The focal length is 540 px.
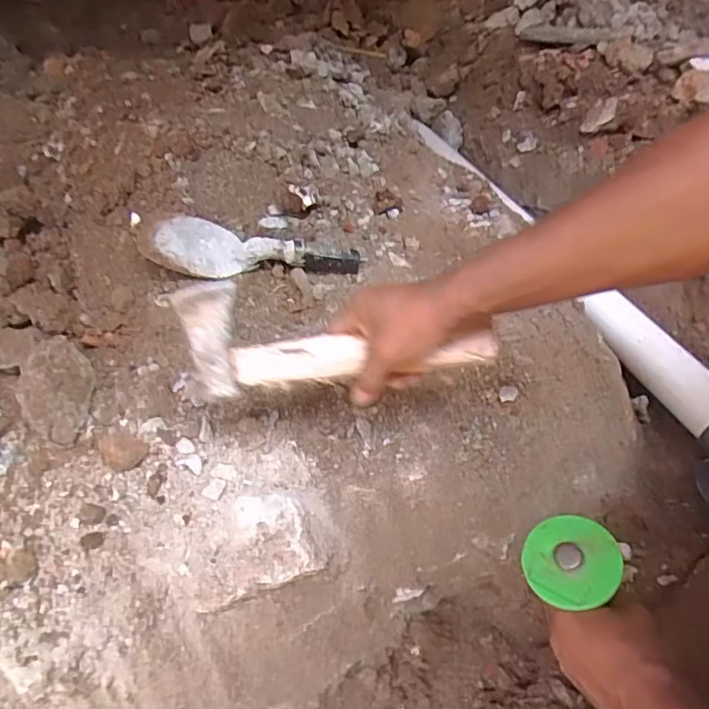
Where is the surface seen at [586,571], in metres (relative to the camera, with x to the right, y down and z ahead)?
(0.184, 0.173, 0.428)

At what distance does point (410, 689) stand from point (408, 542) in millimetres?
196

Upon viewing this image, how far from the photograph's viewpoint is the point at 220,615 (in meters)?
0.54

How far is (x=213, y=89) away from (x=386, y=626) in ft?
2.83

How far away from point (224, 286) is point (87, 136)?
0.46 m

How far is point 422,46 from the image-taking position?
5.409 ft

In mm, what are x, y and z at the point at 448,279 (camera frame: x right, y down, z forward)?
(73, -59, 420)

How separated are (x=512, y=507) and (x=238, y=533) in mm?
312

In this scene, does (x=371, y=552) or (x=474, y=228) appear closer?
(x=371, y=552)

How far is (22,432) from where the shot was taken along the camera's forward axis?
592 mm

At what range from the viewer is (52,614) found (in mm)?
499

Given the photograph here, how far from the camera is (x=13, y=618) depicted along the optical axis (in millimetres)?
502

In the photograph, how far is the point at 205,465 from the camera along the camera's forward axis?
0.56 metres

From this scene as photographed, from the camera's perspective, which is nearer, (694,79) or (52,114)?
(52,114)

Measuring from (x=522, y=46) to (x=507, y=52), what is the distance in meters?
0.04

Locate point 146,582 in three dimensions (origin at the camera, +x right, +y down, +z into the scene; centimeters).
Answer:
(-20.0, 22.0, 51.9)

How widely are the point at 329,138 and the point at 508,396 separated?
523 mm

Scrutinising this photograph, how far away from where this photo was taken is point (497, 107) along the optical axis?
135.1 cm

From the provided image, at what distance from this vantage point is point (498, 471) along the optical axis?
0.62 meters

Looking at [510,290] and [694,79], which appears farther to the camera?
[694,79]

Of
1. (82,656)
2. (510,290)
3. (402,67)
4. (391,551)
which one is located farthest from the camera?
(402,67)

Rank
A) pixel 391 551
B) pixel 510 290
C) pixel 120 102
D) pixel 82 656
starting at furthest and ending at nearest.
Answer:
pixel 120 102 > pixel 391 551 > pixel 82 656 > pixel 510 290

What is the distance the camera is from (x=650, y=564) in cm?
64.4
